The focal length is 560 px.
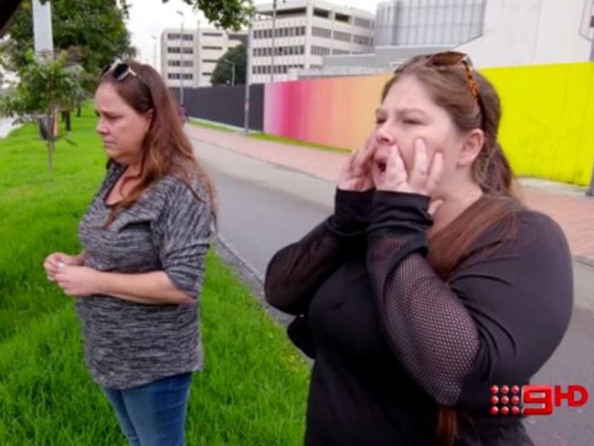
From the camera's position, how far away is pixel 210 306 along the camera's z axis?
4113mm

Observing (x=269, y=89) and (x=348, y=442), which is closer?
(x=348, y=442)

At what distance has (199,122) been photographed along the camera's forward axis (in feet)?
135

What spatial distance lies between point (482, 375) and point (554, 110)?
12445 millimetres

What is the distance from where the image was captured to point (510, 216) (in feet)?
3.90

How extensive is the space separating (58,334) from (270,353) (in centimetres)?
128

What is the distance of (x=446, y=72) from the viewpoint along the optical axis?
126cm

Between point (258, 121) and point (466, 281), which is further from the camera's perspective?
point (258, 121)

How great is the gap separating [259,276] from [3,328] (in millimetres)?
2540

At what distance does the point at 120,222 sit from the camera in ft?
5.63

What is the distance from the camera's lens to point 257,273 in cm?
581

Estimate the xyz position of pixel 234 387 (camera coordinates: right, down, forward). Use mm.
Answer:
(-337, 882, 2988)

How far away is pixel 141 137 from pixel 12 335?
2.48m

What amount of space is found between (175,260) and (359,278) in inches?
26.3

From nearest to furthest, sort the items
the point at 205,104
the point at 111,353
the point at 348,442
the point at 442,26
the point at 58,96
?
the point at 348,442 < the point at 111,353 < the point at 58,96 < the point at 205,104 < the point at 442,26

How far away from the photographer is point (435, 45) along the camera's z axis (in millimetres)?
68125

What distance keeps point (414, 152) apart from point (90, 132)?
1028 inches

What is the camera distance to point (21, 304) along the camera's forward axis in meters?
4.18

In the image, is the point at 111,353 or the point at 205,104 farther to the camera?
the point at 205,104

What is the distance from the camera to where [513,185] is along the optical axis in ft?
4.52

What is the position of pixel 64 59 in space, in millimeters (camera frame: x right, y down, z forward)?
(-4301, -3016, 10273)

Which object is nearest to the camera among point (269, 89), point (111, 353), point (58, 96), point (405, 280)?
point (405, 280)

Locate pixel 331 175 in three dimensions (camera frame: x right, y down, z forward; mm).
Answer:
(812, -1137, 13164)
